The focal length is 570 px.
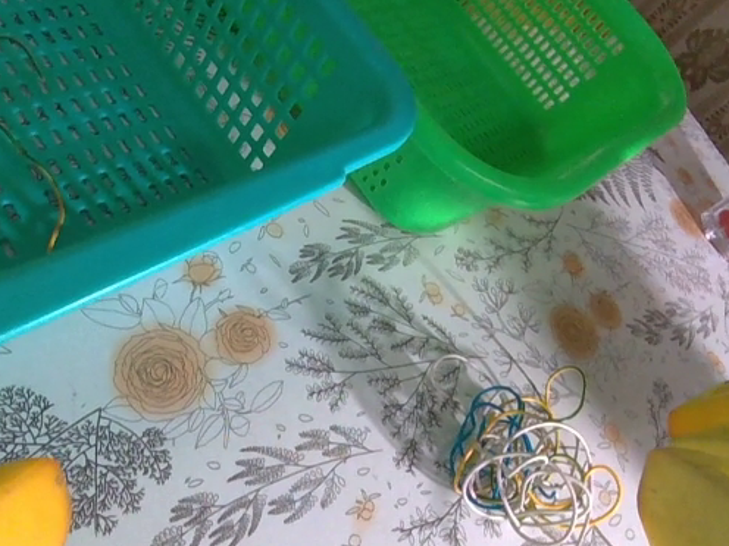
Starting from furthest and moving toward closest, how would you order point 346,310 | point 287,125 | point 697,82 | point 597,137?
point 697,82
point 597,137
point 346,310
point 287,125

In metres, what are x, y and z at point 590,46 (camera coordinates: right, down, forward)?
(0.166, -0.167, 0.425)

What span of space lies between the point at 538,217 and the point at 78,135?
302 mm

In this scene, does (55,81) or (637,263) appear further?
(637,263)

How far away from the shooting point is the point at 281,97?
275 millimetres

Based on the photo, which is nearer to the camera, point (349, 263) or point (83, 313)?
point (83, 313)

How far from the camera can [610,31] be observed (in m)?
0.414

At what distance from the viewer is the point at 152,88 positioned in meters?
0.308

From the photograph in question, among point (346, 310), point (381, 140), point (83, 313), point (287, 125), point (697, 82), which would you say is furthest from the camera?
point (697, 82)

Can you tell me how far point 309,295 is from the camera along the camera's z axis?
0.299m

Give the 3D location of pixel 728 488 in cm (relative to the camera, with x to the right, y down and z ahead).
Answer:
(4.8, 2.8, 7.6)

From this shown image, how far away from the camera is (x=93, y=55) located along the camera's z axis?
0.991 ft

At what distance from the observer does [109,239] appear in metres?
0.152

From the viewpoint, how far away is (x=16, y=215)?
0.246 meters

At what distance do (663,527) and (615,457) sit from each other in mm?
283

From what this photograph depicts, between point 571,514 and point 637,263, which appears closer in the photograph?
point 571,514

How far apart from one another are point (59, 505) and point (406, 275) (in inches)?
10.16

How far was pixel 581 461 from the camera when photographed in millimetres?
330

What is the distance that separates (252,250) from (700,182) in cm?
46.4

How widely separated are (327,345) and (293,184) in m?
0.121

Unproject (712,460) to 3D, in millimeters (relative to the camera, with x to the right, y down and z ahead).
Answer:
(52, 28, 87)

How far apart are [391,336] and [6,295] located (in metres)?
0.206

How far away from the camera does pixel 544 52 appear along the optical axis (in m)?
0.445
